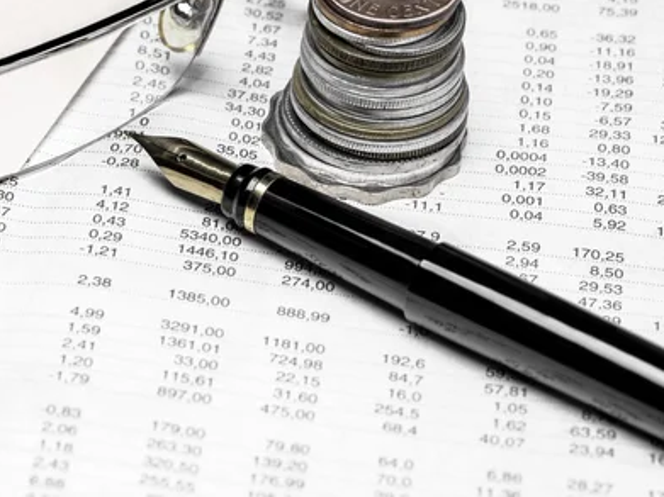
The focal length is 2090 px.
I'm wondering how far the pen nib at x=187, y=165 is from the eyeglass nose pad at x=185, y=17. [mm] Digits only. 32
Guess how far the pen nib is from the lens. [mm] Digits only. 272
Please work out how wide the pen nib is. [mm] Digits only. 6
